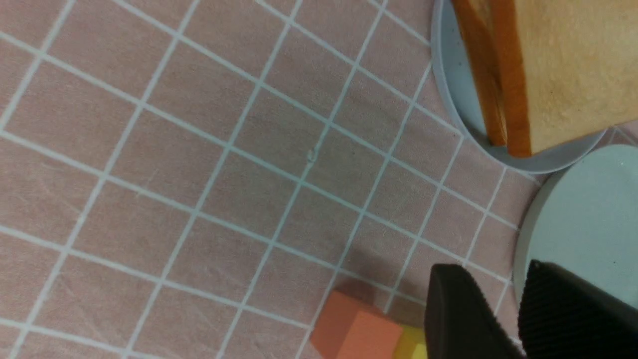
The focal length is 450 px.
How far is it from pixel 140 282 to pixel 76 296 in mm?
31

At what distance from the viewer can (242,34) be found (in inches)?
10.22

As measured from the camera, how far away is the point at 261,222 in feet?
0.89

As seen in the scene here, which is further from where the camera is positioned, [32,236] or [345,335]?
[345,335]

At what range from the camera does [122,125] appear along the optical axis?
236 millimetres

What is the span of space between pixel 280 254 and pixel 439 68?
0.522 ft

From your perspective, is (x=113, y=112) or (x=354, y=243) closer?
(x=113, y=112)

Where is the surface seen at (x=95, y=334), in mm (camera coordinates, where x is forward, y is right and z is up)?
(237, -118, -78)

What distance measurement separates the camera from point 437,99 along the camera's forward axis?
1.043 feet

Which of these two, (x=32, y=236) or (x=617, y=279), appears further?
(x=617, y=279)

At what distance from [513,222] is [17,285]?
1.079 feet

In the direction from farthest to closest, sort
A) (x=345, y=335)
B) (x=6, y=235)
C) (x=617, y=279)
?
(x=617, y=279), (x=345, y=335), (x=6, y=235)

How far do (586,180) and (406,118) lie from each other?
195mm

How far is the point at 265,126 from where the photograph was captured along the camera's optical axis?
0.27 metres

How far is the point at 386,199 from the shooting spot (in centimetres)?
31.0

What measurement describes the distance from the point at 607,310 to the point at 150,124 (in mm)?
219

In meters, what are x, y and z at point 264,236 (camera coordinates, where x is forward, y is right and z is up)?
(0.273, -0.035, -0.031)

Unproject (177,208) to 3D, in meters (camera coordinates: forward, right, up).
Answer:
(0.250, -0.080, -0.013)

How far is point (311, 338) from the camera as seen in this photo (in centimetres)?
28.7

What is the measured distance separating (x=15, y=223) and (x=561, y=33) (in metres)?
0.30

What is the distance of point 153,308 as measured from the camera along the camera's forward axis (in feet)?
0.81

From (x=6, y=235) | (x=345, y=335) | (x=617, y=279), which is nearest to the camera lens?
(x=6, y=235)

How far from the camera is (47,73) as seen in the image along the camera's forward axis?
8.70 inches
